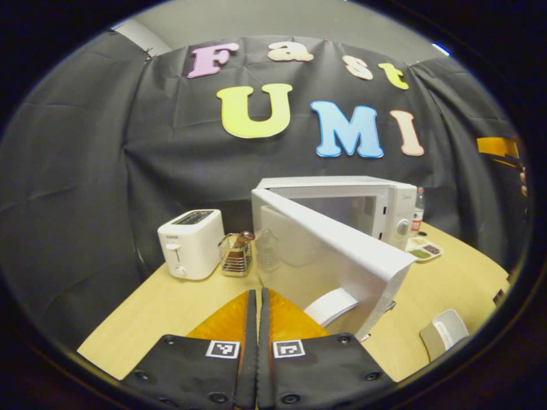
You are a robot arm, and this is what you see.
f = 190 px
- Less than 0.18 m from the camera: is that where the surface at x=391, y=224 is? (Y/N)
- N
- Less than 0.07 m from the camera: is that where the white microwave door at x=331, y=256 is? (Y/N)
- N
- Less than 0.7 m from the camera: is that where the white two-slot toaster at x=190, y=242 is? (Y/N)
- Y
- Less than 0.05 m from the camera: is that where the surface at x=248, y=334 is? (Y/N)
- N
